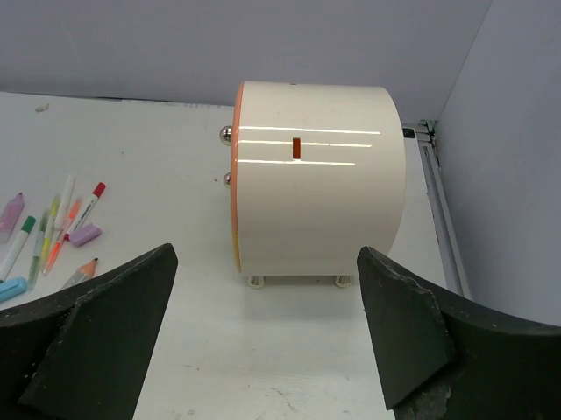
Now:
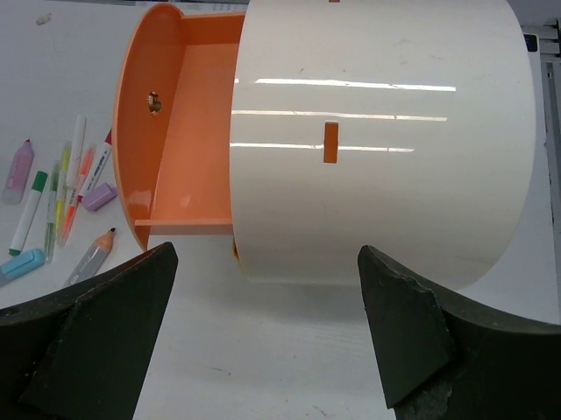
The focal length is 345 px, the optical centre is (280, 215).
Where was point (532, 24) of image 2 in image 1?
[410, 122]
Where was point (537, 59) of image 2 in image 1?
[415, 143]
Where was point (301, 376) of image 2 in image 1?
[260, 364]
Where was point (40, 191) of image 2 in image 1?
[28, 232]
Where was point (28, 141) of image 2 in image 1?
[20, 194]
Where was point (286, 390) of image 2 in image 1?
[248, 377]
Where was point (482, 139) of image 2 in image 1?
[358, 147]
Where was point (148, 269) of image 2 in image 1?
on the gripper
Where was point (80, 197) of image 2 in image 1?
[67, 235]
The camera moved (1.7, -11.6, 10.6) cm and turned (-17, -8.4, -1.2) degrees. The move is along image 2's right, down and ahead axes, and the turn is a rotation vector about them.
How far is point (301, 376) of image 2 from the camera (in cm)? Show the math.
Same point in image 1: (260, 364)
Lens distortion: small
Corrected for the turn = (260, 364) rotated by (17, 8.4, 1.2) degrees = (309, 254)
Disparity in y = 254 − 376 = -122 px
Pixels from centre = 254 − 215 = 39 px
Depth = (focal length × move down − pixels from centre × move ahead) ÷ disparity = (345 × (-11.6) − 39 × 10.6) ÷ (-122) = (-4002 − 413.4) ÷ (-122) = -4415.4 ÷ (-122) = 36.2 cm
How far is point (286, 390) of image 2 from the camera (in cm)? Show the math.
Same point in image 1: (248, 377)
Lens distortion: small
Corrected for the turn = (248, 377) rotated by (17, 8.4, 1.2) degrees = (298, 264)
Disparity in y = 264 − 390 = -126 px
Pixels from centre = 264 − 215 = 49 px
Depth = (focal length × move down − pixels from centre × move ahead) ÷ disparity = (345 × (-11.6) − 49 × 10.6) ÷ (-126) = (-4002 − 519.4) ÷ (-126) = -4521.4 ÷ (-126) = 35.9 cm
